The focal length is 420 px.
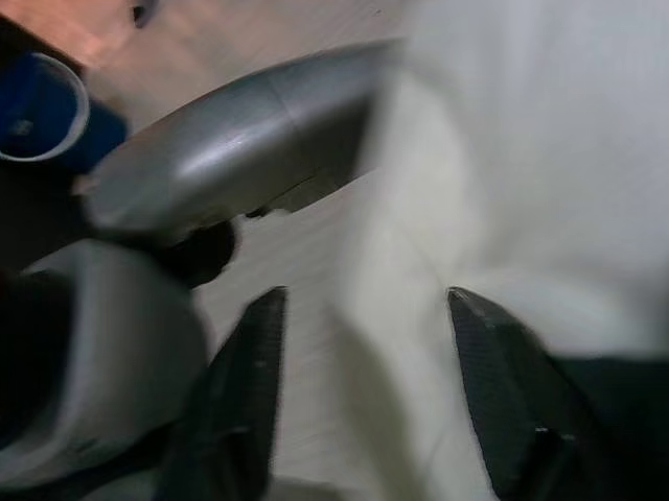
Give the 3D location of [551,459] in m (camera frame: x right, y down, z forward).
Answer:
(0.036, 0.036, 0.070)

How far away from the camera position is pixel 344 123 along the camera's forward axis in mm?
116

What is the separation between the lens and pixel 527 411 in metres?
0.072

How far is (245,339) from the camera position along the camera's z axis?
0.289 ft

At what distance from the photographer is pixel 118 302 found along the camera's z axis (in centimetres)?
17.6

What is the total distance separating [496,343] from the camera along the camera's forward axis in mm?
84

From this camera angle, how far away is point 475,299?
0.117 meters

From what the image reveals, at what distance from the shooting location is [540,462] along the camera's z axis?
72mm

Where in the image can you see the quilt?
[522, 157]

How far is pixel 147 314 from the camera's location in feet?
0.601
